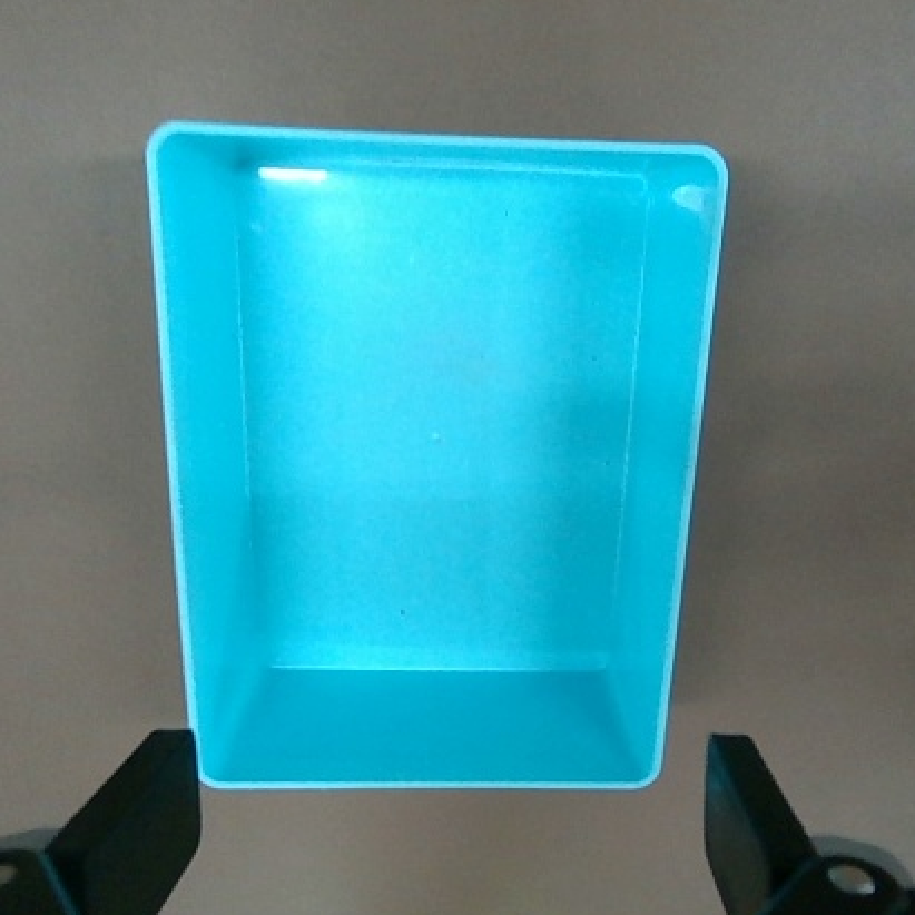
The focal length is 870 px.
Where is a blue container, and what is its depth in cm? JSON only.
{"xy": [437, 337], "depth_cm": 48.1}
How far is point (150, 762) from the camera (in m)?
0.14
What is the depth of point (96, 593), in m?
0.51
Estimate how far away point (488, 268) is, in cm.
47.2
